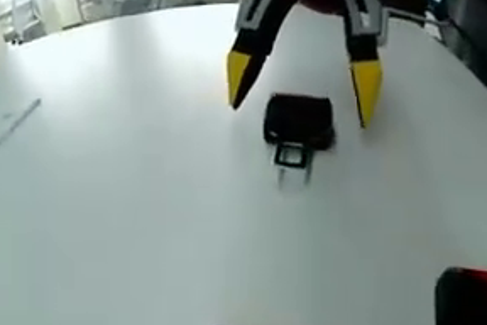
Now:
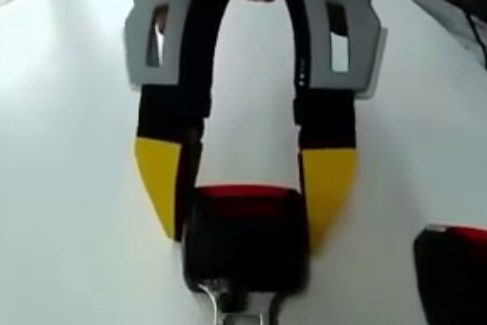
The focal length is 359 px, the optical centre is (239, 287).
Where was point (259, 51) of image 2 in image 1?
hidden
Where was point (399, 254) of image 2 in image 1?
[422, 292]
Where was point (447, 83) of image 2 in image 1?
[483, 139]
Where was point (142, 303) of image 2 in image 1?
[185, 311]
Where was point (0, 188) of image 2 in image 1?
[63, 195]
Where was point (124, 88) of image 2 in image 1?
[185, 122]
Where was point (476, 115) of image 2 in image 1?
out of view
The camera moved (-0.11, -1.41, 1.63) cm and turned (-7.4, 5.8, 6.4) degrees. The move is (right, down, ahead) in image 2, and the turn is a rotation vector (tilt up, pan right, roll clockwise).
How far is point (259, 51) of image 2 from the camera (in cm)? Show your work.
Same point in image 1: hidden, so can't triangulate
Estimated depth ≈ 25.0 cm
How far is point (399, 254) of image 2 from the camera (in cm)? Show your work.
Same point in image 1: (422, 292)
Lens distortion: too large to triangulate
Estimated depth ≈ 16.5 cm
